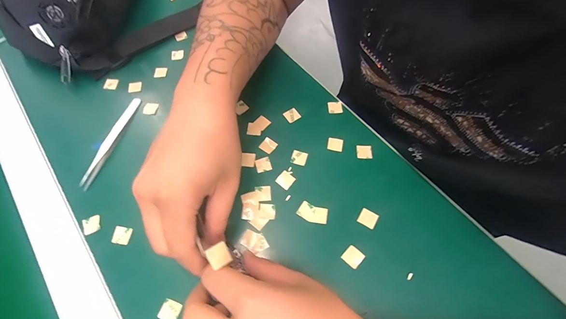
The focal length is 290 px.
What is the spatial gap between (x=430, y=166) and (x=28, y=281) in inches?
16.90

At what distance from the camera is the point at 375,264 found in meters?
0.25

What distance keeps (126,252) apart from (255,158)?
15.0cm

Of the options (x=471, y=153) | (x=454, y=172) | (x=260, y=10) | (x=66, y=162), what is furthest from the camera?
(x=66, y=162)

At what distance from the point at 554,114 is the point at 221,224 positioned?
0.23m

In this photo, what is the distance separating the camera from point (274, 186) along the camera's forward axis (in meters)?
0.29

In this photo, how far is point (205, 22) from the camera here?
284 mm

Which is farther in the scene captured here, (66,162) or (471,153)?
(66,162)

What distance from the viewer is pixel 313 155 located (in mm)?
305

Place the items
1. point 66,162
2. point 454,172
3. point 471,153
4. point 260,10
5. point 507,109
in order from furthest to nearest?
point 66,162
point 260,10
point 454,172
point 471,153
point 507,109

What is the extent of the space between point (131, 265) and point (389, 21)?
0.30 metres

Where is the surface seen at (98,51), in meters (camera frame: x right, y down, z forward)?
(-0.235, -0.138, 0.365)

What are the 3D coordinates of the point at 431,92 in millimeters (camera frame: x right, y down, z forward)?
(120, -54, 231)

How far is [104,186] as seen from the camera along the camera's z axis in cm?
29.5

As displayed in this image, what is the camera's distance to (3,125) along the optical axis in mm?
333

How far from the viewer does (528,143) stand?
18.3 cm

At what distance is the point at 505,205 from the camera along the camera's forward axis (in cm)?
22.3

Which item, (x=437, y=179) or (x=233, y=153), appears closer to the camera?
(x=233, y=153)

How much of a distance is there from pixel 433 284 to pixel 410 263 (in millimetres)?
24

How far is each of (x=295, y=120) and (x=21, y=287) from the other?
331 mm

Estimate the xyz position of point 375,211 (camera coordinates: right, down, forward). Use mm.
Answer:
(89, 50, 276)

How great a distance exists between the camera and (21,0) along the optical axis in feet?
0.99

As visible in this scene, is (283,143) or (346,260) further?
(283,143)
